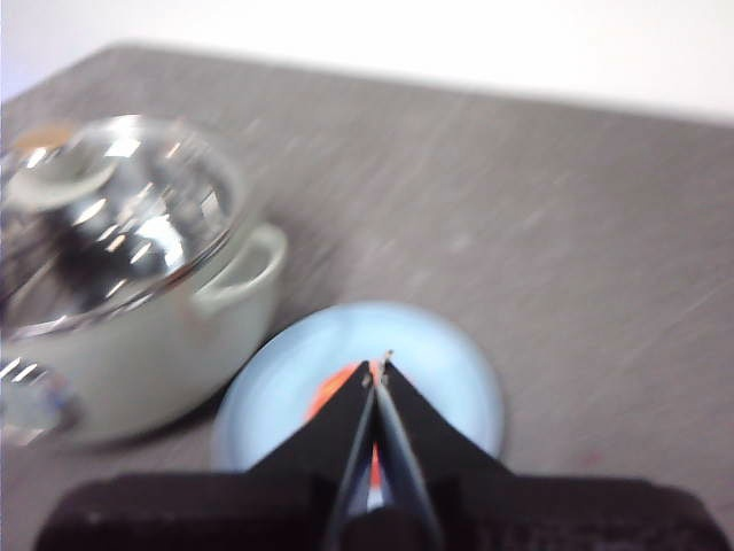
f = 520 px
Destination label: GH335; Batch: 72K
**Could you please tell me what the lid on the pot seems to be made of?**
Clear glass, it seems

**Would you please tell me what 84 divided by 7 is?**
12

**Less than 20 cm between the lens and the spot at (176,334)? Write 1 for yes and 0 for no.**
0

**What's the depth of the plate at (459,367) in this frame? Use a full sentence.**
The plate at (459,367) sits 41.4 cm from the camera.

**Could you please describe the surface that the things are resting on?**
A greyish-brown tabletop

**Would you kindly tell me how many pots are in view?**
There is one pot.

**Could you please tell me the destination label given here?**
GH335

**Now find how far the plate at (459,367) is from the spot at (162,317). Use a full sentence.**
As the crow flies, the spot at (162,317) to the plate at (459,367) is 22.5 cm.

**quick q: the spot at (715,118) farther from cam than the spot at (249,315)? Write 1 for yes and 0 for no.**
1

